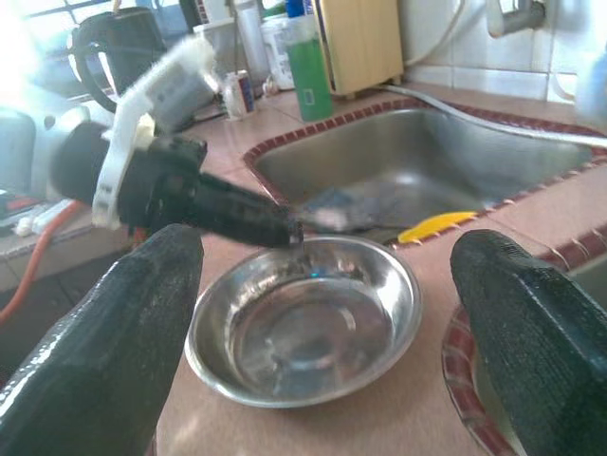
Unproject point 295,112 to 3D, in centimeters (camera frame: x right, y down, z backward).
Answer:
(-1.7, -23.3, -80.0)

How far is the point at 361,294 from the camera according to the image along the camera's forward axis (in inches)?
10.78

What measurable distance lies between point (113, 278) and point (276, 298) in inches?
8.97

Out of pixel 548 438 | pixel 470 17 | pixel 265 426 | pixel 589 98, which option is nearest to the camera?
pixel 548 438

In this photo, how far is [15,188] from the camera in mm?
222

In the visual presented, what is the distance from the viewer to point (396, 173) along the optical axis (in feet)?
2.400

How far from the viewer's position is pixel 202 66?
0.187 metres

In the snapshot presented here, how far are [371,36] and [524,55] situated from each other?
28.1 centimetres

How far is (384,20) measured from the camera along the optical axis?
72.2cm

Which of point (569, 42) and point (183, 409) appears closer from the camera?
point (183, 409)

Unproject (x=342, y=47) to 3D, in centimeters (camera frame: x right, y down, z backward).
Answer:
(7.3, -32.6, -70.5)

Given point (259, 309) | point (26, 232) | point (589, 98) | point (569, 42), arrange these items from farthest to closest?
point (26, 232)
point (569, 42)
point (589, 98)
point (259, 309)

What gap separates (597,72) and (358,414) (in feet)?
1.421

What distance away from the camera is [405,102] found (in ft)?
2.278

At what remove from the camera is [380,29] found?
0.725 metres

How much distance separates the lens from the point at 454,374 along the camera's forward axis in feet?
0.681

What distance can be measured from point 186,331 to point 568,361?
2.95 inches

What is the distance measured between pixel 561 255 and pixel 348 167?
47.9cm

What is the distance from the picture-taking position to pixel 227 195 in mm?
247

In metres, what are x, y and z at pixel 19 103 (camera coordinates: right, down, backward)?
(-0.159, -0.068, -0.213)

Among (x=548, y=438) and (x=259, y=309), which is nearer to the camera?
(x=548, y=438)

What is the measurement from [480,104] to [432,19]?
0.210m

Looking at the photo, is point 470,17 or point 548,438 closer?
point 548,438
